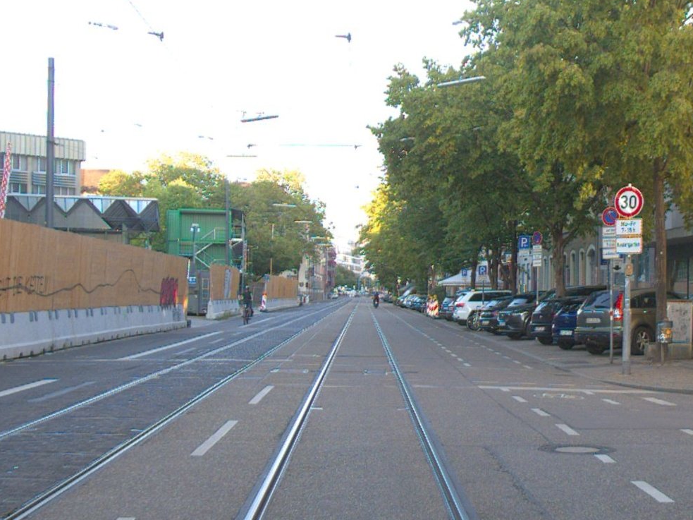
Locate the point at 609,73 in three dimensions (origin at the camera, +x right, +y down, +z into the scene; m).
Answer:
(5.53, -3.74, 23.63)

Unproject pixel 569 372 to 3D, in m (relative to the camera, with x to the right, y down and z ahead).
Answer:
(4.75, 2.27, 23.91)

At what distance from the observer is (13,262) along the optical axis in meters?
26.7

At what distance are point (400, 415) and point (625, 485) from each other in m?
5.47

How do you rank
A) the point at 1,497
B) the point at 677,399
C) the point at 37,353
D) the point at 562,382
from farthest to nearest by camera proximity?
the point at 37,353 → the point at 562,382 → the point at 677,399 → the point at 1,497

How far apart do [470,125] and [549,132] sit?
10.5m

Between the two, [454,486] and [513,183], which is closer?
[454,486]

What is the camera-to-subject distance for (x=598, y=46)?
24.8 metres

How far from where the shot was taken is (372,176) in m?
69.4

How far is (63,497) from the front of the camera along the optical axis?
8818 millimetres

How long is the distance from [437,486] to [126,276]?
31.9 m

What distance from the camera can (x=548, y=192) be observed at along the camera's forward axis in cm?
4152

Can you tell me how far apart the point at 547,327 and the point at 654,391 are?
16104 millimetres

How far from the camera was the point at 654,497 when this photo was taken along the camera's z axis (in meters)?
8.57

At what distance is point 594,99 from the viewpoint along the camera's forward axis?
22.9 m

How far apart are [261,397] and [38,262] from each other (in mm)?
13547

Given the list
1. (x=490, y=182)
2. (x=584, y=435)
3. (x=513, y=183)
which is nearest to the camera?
(x=584, y=435)

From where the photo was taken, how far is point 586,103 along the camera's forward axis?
22.5 m

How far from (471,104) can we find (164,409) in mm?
22448

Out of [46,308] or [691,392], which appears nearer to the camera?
[691,392]

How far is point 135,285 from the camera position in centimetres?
4139

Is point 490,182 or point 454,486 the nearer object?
point 454,486

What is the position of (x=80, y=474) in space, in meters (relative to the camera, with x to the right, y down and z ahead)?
(-2.24, 1.73, 9.88)
